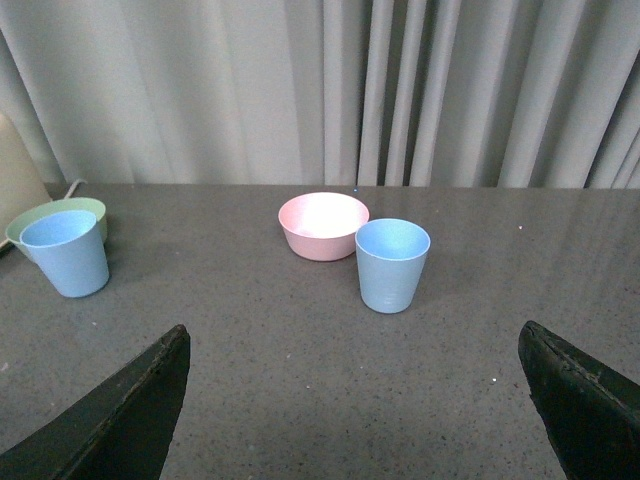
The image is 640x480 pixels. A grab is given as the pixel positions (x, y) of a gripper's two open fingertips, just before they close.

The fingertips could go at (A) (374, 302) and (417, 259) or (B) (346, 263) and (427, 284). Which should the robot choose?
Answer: B

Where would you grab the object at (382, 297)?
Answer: [[348, 256], [432, 264]]

